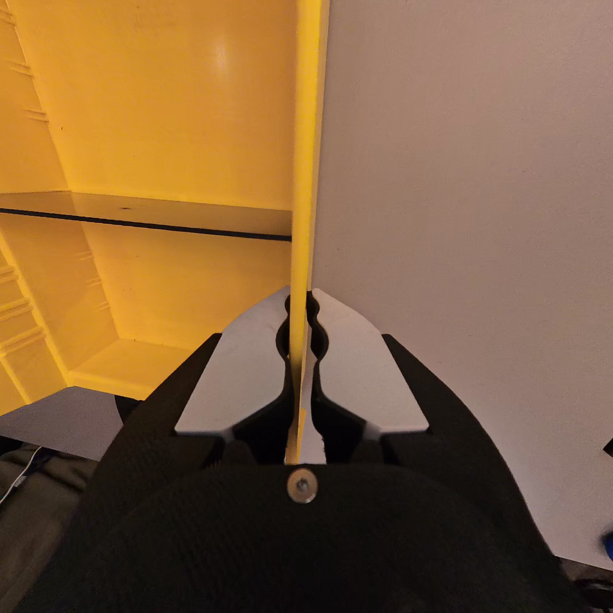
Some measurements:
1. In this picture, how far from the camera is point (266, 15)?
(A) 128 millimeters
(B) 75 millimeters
(A) 128 millimeters
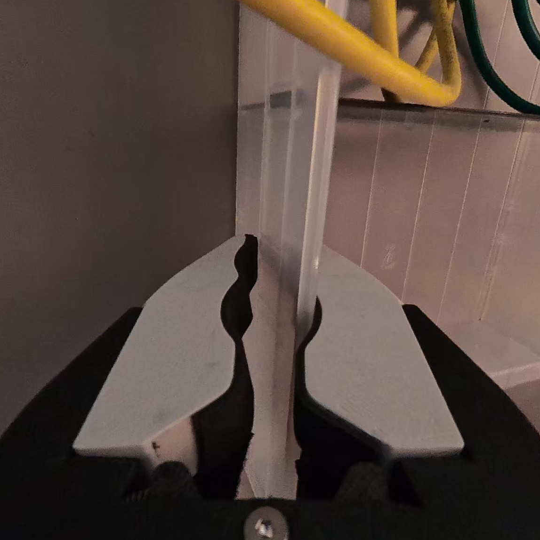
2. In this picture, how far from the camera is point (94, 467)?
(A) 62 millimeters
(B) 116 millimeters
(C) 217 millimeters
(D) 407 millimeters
(A) 62 millimeters
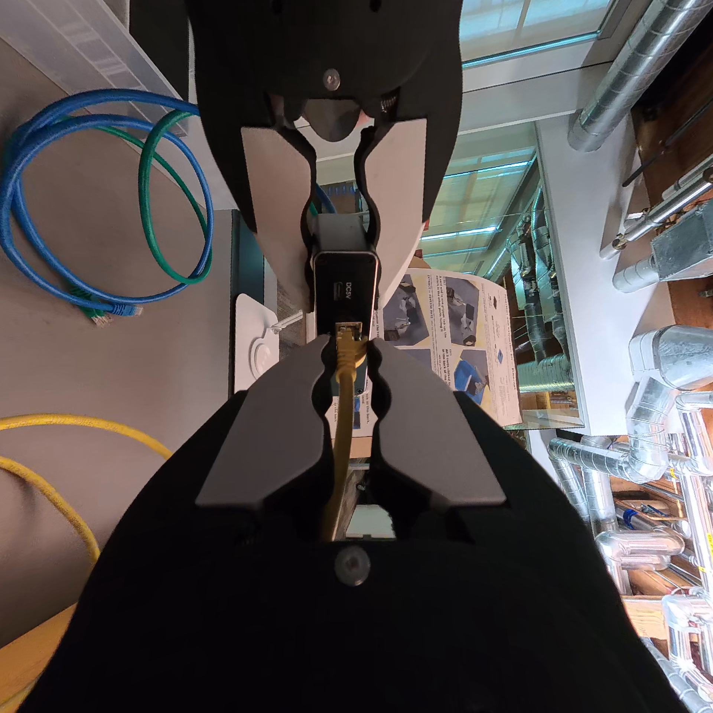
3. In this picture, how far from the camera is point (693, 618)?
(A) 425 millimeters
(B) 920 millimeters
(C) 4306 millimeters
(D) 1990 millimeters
(D) 1990 millimeters
